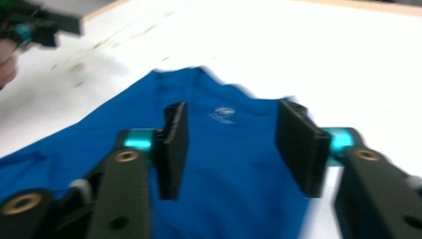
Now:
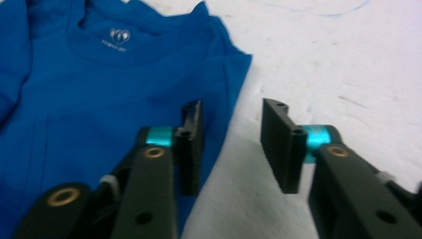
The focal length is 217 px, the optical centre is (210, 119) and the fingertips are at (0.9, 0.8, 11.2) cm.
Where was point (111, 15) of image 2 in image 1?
[215, 95]
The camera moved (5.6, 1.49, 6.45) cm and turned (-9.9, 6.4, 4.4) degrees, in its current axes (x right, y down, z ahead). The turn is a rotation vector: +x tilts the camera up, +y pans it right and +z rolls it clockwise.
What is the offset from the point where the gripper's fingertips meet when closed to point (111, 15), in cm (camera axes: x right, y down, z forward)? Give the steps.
In image 1: (215, 95)
Lens distortion: small
Corrected for the turn = (215, 95) rotated by (9.9, -6.4, -4.4) degrees = (187, 56)
Shift in x = 187 - 111 = 76 px
Pixels from centre = 187 - 210 = -23 px
Depth = (focal length · move right - pixels from centre · move ahead) / shift = (217 · 5.6 - (-23) · 6.45) / 76 = (1215.2 - (-148.35)) / 76 = 1363.55 / 76 = 17.9 cm
Right of the camera ≈ -8.2 cm
Down from the camera ≈ -8.8 cm
From the fingertips = (right, down, depth) - fingertips = (-8.2, -8.8, 17.9) - (0.9, 0.8, 11.2) = (-9.1, -9.6, 6.7) cm
Between the fingers? no
